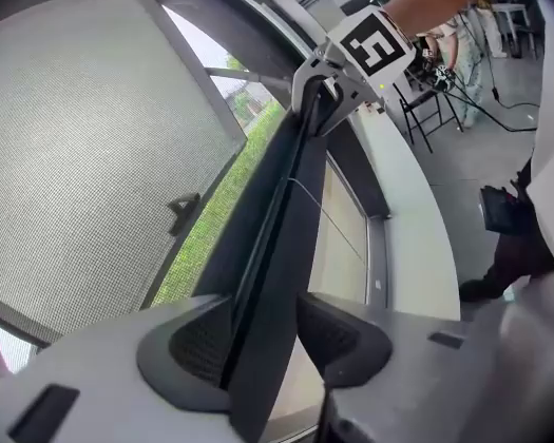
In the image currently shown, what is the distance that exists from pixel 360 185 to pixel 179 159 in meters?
0.701

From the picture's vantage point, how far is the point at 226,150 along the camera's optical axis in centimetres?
52.0

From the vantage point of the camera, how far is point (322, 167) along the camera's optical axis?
28.5 cm

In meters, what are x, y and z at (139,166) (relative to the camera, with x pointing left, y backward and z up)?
(0.317, -0.284, 0.129)

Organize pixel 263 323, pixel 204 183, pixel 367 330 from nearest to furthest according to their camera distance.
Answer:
pixel 367 330
pixel 263 323
pixel 204 183

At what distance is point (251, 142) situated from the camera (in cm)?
60.4

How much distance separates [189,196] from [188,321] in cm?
41.0

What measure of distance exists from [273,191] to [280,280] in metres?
0.085

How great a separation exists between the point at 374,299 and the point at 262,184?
2.312ft

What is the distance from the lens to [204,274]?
0.304ft

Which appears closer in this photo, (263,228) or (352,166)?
(263,228)

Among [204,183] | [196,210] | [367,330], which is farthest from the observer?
[204,183]

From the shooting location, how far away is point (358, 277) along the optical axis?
66.9cm

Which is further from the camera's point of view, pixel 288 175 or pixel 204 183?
pixel 204 183

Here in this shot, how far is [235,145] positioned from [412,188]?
0.954 m

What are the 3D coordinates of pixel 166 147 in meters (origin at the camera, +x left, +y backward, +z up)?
(0.289, -0.339, 0.197)

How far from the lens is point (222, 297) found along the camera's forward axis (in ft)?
0.274

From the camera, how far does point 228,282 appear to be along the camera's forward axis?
100 mm

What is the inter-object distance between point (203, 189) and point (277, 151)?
33.4 cm

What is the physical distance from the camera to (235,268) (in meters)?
0.106

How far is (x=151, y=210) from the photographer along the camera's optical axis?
0.314m

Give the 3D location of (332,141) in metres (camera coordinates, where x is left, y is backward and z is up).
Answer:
(-0.209, -0.536, 0.291)
